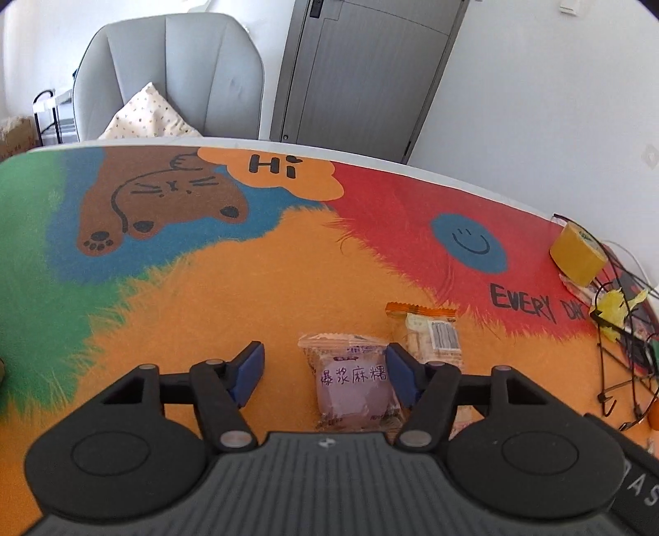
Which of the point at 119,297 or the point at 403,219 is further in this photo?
the point at 403,219

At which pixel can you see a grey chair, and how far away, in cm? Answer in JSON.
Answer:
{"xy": [173, 74], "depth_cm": 55.4}

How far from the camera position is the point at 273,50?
4.184 feet

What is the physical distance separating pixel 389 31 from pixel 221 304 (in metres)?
1.696

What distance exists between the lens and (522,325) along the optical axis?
22.7 cm

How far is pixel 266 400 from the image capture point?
0.485 ft

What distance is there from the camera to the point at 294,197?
10.62 inches

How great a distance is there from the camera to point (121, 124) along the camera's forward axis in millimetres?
493

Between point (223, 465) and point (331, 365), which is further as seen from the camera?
point (331, 365)

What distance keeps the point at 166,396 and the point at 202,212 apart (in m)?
0.176

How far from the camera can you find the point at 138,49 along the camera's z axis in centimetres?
45.8

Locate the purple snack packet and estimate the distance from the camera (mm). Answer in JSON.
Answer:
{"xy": [354, 386], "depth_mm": 135}

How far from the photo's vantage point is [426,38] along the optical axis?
1216mm

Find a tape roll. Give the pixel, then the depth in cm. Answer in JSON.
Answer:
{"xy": [577, 256], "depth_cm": 28.6}

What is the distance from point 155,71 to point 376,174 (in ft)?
2.015

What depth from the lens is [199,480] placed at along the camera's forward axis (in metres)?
0.045

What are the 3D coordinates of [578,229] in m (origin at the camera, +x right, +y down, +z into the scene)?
(0.341, -0.063, 0.306)

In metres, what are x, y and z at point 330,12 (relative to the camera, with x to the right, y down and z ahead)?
(0.023, -1.331, 1.120)

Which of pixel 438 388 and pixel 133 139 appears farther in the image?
pixel 133 139

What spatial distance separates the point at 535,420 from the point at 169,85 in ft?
2.722
